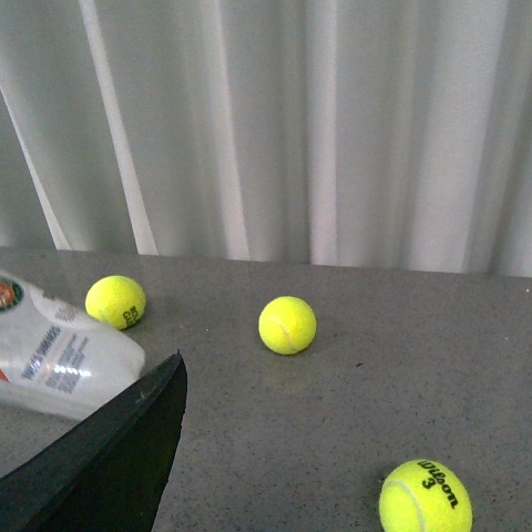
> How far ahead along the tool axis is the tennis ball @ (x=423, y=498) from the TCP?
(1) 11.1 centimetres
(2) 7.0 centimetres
(1) 11.1 centimetres
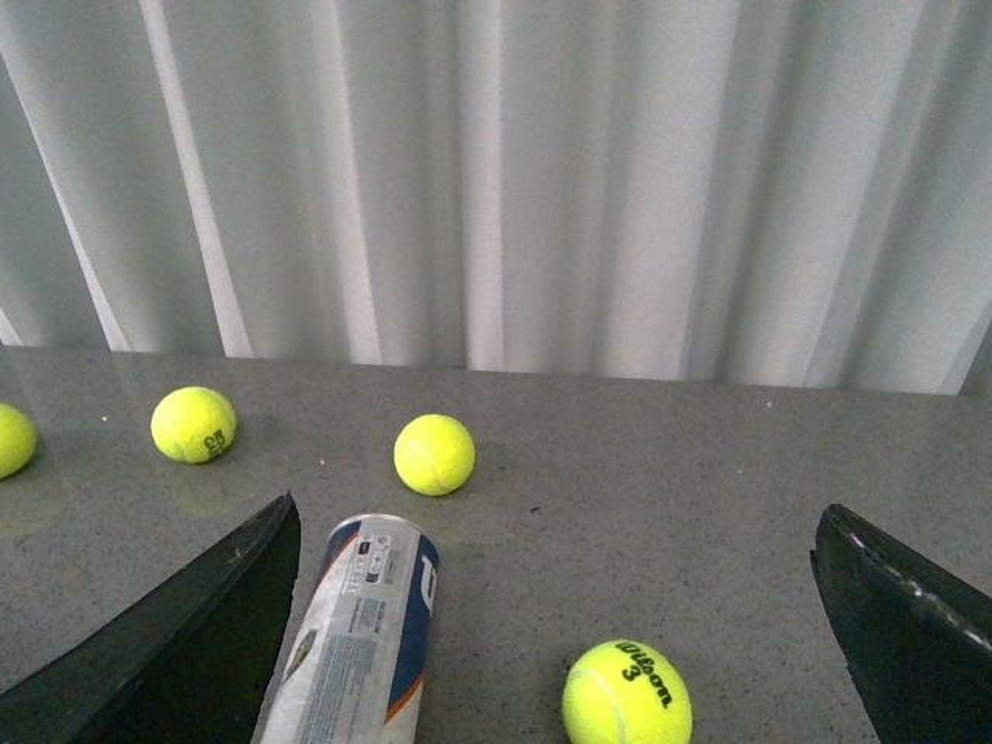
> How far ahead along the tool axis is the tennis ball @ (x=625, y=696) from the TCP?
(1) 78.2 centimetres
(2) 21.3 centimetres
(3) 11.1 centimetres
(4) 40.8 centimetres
(3) 11.1 centimetres
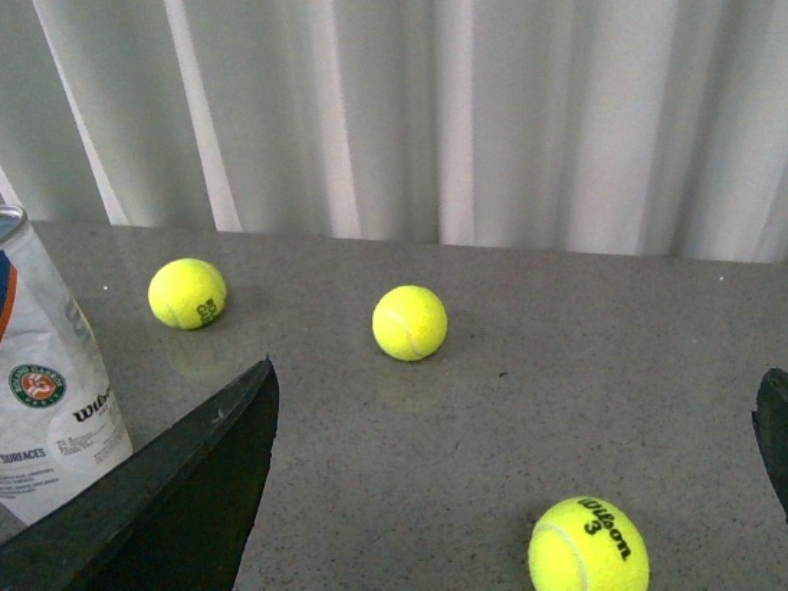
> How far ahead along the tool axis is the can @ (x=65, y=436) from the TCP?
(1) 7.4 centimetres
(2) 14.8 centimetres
(2) 14.8 centimetres
